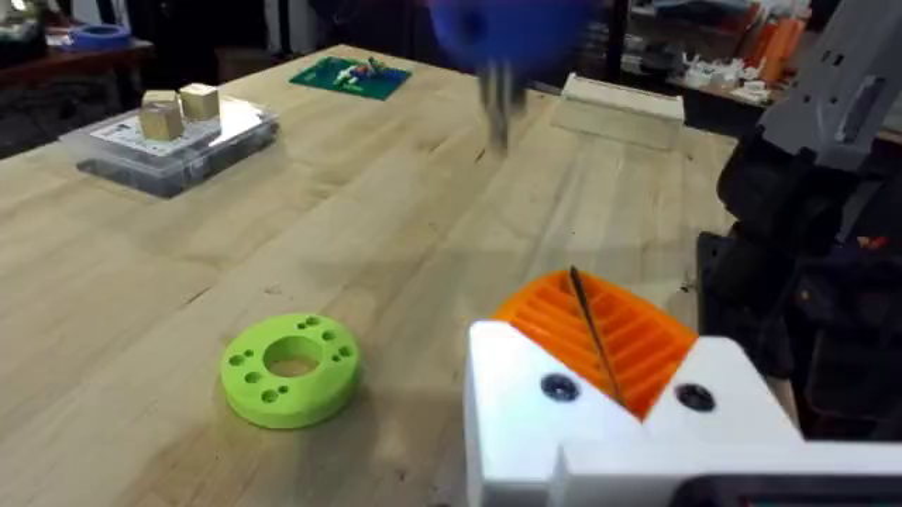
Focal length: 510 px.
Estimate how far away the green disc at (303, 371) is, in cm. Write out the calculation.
Actual span ≈ 8.4 cm
Edges: (220, 371), (358, 371)
Span in pixels = 358 - 220 = 138 px
Distance from the camera = focal length * actual span / span in pixels = 510 * 8.4 / 138 = 31.0 cm
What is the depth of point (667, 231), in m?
0.568
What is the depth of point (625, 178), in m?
0.669
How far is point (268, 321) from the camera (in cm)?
35.7
